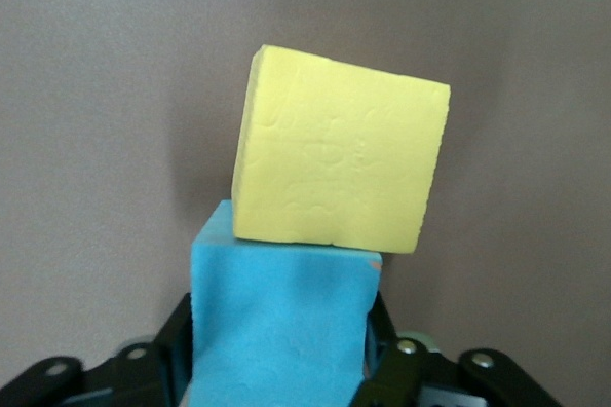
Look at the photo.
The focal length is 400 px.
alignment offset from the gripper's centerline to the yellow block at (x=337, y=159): right by 0.8 inches / up by 2.5 inches
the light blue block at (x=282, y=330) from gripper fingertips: 1.4 inches
